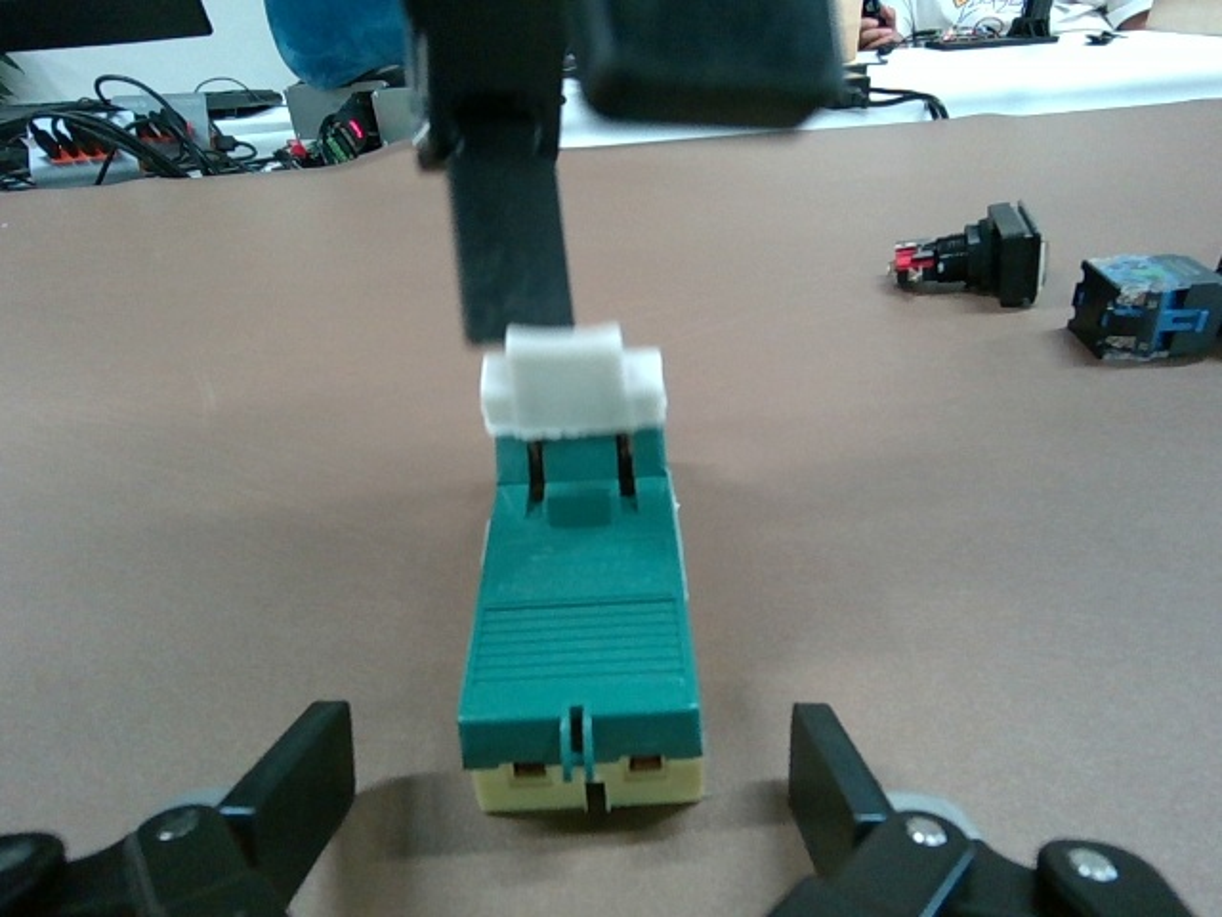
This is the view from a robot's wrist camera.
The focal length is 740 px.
- How long is the white toggle? A rough figure will do.
- 4 centimetres
- is the white toggle thinner than 5 centimetres across
(Y/N)
- Y
- Which one is more in the foreground, the load switch or the white toggle?
- The load switch
